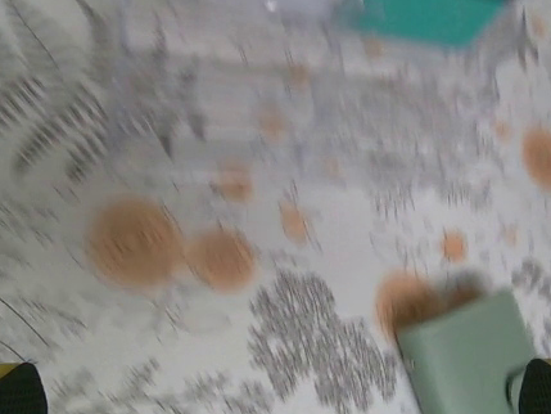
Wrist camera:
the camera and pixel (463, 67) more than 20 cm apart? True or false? true
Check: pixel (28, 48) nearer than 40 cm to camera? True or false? true
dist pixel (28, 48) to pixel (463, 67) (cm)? 27.4
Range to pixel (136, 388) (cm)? 20.4
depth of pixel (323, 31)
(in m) 0.303
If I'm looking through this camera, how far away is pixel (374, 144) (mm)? 294
